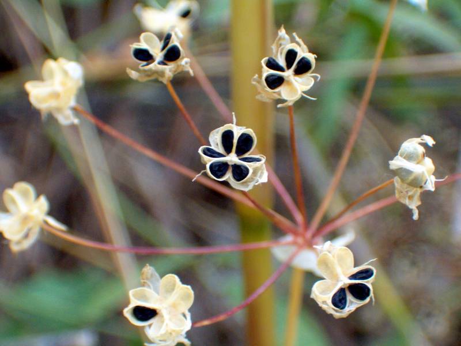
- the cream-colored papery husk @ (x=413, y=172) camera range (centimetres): 8.6
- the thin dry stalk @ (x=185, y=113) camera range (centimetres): 9.8
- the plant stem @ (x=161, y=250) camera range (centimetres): 9.8
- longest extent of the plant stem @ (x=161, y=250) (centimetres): 2.7
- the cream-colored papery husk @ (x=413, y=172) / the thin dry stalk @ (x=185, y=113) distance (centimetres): 2.6
